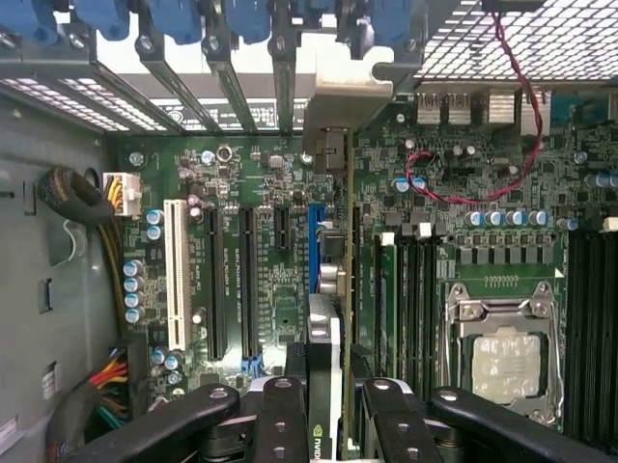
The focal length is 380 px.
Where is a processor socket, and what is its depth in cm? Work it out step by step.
Pixel: (504, 362)
Edge pixels: (444, 355), (558, 352)
Size in the image = √((558 − 444)² + (355 − 352)²) = 114 px
Actual size ≈ 7.4 cm
Depth = focal length × actual size / size in the image = 380 × 7.4 / 114 = 24.7 cm
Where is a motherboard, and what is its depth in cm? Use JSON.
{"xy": [262, 193], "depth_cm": 22.7}
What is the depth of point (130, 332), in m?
0.22
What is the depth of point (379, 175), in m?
0.23
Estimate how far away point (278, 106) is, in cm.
17.2
